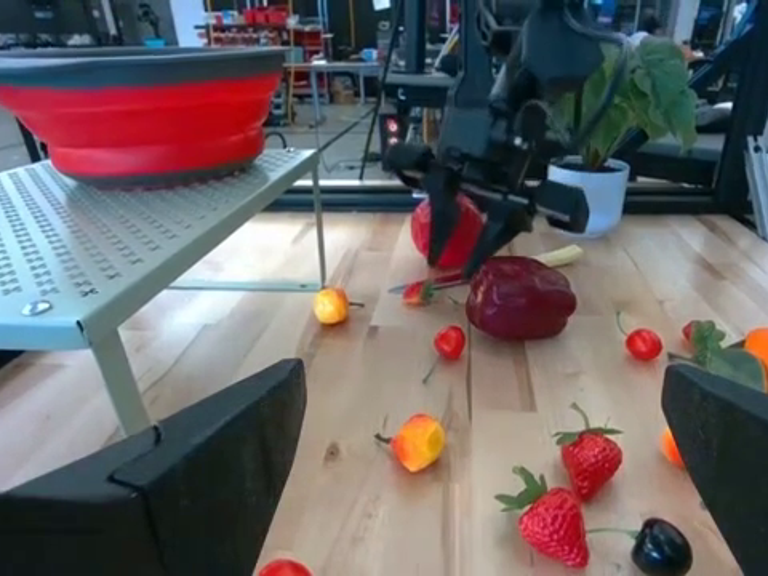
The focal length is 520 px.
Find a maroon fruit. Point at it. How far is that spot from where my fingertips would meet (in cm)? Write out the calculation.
Where the fingertips would meet: at (487, 383), depth ≈ 11.0 cm
Maroon fruit: at (520, 298), depth ≈ 41.7 cm
Ahead = object depth - fingertip depth = 41.7 - 11.0 = 30.7 cm
Right of the fingertips ≈ 5.5 cm
Down from the fingertips ≈ -1.4 cm
Total distance = √(ahead² + right² + down²) = √(30.7² + 5.5² + (-1.4)²) = 31.2 cm
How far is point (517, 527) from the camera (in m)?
0.268
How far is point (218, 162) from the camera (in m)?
0.371
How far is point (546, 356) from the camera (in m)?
0.412
